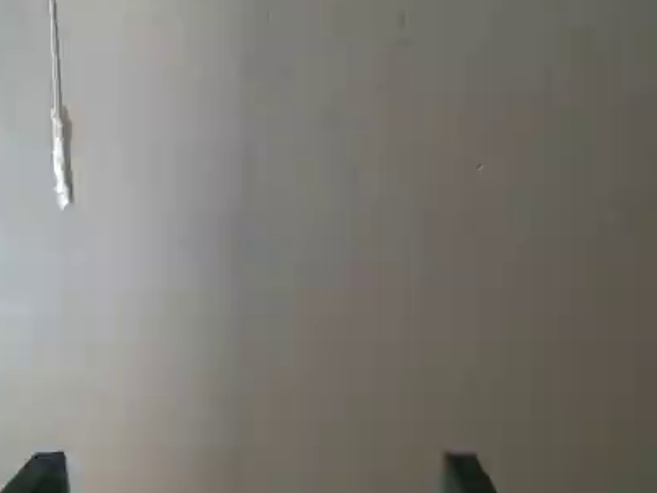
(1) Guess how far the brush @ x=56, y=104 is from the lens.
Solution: about 57.5 cm
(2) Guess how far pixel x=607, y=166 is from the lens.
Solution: about 57.4 cm
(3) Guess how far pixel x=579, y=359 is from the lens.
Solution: about 61.2 cm
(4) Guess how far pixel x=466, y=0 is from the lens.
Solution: about 54.8 cm
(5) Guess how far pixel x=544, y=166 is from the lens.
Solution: about 57.6 cm
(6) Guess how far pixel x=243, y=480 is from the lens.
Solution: about 65.0 cm
